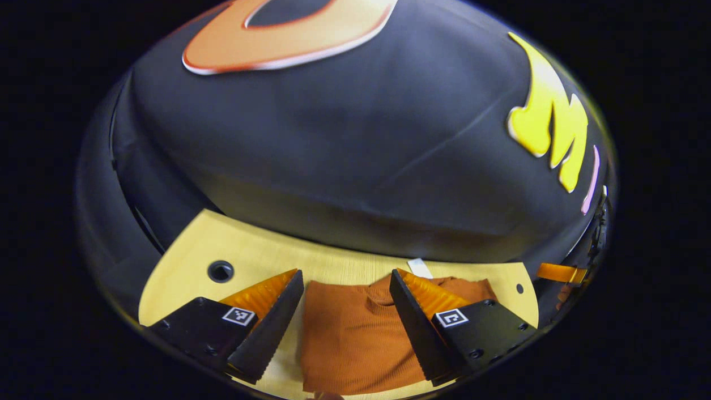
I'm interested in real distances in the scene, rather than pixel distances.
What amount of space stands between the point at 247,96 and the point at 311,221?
260 millimetres

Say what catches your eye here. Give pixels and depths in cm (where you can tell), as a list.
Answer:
- black cloth wall [353, 136]
- light wooden table [256, 252]
- rust-orange ribbed garment [353, 334]: 24.6 cm
- white tag [419, 267]: 39.0 cm

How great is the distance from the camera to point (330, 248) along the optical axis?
41.3 cm

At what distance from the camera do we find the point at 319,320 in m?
0.252

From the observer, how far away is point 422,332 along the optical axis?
67 millimetres

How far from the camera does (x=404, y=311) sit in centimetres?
10.3

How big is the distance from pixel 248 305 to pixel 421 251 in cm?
37.0

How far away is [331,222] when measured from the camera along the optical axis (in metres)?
0.320

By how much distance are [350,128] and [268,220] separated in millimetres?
271

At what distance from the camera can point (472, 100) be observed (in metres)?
0.143

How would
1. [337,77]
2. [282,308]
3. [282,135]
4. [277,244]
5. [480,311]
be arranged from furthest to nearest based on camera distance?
[277,244], [282,135], [337,77], [282,308], [480,311]

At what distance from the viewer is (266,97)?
6.61 inches

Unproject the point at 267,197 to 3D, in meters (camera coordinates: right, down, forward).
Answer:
(-0.150, -0.005, 0.284)

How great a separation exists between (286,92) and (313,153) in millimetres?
97

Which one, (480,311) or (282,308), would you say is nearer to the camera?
(480,311)

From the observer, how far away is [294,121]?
190mm

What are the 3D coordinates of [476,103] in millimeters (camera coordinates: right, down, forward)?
(139, -125, 144)

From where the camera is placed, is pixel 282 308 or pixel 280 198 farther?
pixel 280 198
